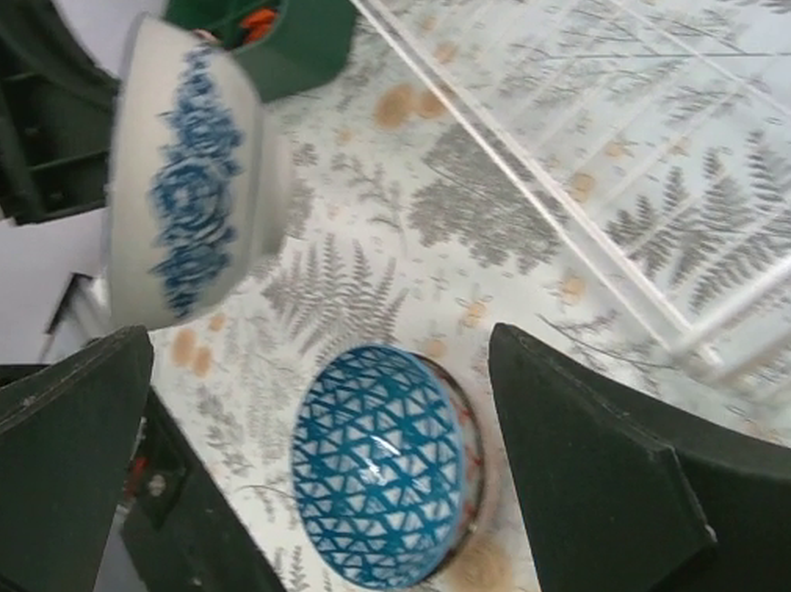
- To reach the blue-and-white patterned bowl at (201,179), does the white dish rack at (577,64) need to go left or right, judging by the image?
A. left
B. right
- A. left
- Compared with the dark green compartmented tray at (304,49), is the white dish rack at (577,64) further right or left in the photo?
A. left
B. right
- B. right
- quick one: does the blue patterned bowl at (381,487) move right or left to get to the white dish rack at (577,64)?
A. left
B. right
- B. right
- Look at the blue patterned bowl at (381,487). Is the blue-and-white patterned bowl at (201,179) closer to the camera than that, or farther?
A. farther
B. closer
- B. closer
- With the dark green compartmented tray at (304,49) as the destination, does the blue patterned bowl at (381,487) travel closer to the camera or farther from the camera?
A. closer
B. farther
- B. farther
- The white dish rack at (577,64) is fixed in place. Closer to the camera or farther from it: which way does the blue-and-white patterned bowl at (201,179) have to go to reach it?
A. farther
B. closer
- A. farther
